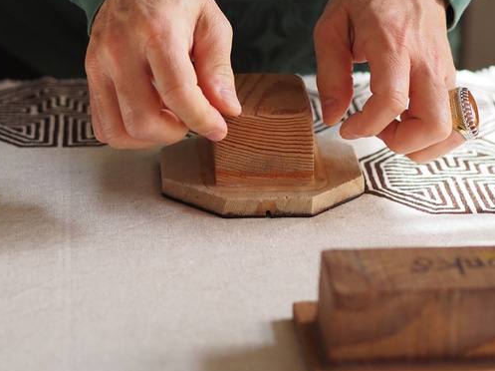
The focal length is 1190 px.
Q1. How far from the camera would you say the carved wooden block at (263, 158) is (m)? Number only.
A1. 0.740

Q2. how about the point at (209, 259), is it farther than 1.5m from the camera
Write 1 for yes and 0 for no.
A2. 0

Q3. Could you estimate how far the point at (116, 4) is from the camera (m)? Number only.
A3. 0.707

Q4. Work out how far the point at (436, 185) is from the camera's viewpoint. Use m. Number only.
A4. 0.763

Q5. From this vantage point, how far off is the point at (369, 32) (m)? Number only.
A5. 0.732

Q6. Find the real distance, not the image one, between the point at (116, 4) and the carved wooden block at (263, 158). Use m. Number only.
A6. 0.132

